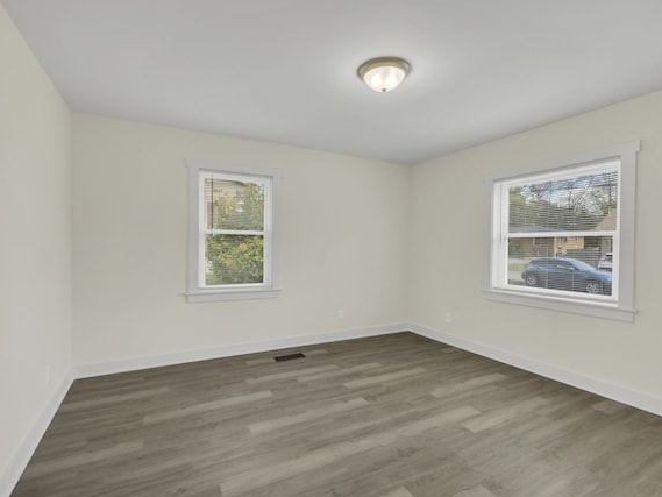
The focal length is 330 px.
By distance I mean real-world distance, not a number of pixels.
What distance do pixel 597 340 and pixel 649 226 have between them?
42.7 inches

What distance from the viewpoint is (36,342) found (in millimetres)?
2211

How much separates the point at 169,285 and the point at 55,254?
3.64 ft

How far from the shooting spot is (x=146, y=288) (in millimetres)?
3460

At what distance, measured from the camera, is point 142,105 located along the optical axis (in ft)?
9.79

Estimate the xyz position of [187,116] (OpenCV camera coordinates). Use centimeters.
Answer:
(-144, -132, 326)

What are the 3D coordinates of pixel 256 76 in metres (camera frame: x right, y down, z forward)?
(-0.57, -1.30, 2.48)

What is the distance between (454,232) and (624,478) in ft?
9.85

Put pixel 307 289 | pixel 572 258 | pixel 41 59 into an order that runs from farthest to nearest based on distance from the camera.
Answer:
pixel 307 289
pixel 572 258
pixel 41 59

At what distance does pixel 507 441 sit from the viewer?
7.48ft

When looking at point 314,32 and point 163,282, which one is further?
point 163,282

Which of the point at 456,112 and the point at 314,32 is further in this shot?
the point at 456,112

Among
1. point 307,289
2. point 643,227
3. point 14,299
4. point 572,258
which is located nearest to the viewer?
point 14,299

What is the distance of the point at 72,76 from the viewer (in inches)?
97.1

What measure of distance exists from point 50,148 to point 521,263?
15.4 ft

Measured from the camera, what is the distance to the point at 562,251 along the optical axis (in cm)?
347

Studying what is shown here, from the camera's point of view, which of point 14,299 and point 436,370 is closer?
point 14,299

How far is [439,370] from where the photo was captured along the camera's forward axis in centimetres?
355

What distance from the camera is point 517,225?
3911 mm

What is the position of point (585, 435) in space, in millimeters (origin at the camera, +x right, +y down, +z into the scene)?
(1795, 1323, 2357)

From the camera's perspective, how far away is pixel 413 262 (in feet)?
17.0

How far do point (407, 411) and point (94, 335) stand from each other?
3.07 m

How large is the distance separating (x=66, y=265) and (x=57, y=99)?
144cm
